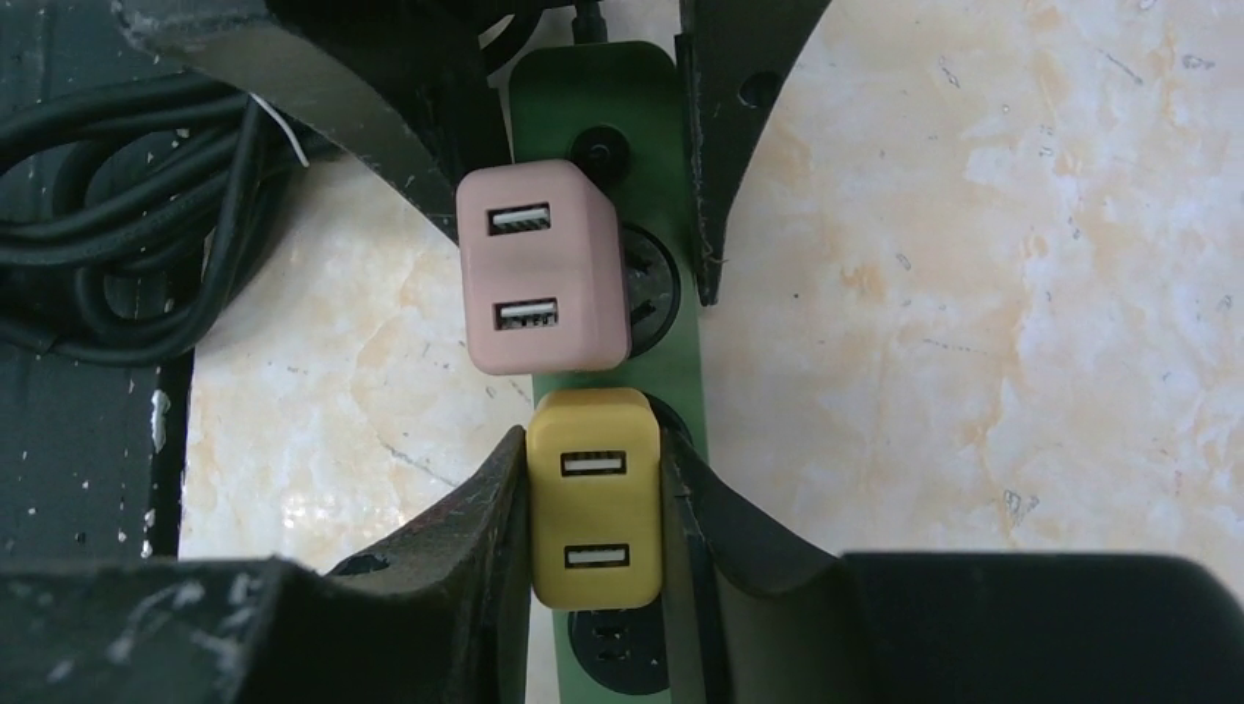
Input: open gripper how much for the pink plug @ (536, 286) in millimetres? No need to be exact.
Output: 31mm
Input: Based on this photo, what's the distance between the yellow plug @ (594, 505) and the strip @ (622, 103) in millimetres? No need to be exact.
Output: 102mm
Input: So how far away from us is the strip in this picture in millimetres? No need to be exact.
Output: 162mm
